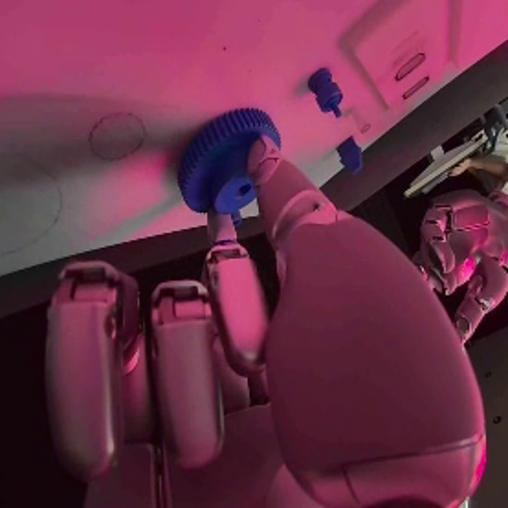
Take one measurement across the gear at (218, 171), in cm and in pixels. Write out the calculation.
Physical size ≈ 5.7 cm
Edge pixels: (198, 212), (252, 108)
Apparent size = √((252 − 198)² + (212 − 108)²) = 117 px
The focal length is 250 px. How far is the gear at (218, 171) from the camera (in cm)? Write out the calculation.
Distance from the camera = focal length × physical size ÷ apparent size = 250 × 5.7 ÷ 117 = 12.2 cm
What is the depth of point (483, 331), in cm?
238.9
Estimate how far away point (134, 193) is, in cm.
11.9
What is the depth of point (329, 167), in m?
0.267
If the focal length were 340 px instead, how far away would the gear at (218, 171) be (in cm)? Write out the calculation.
Distance from the camera = focal length × physical size ÷ apparent size = 340 × 5.7 ÷ 117 = 16.6 cm
